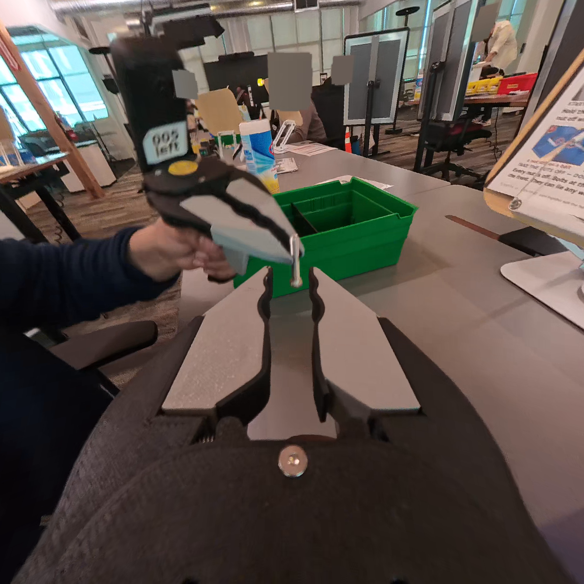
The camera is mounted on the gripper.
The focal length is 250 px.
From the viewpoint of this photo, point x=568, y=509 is 17.7 centimeters away.
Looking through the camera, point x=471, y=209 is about 56.2 centimeters away.
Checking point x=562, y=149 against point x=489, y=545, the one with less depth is point x=489, y=545.
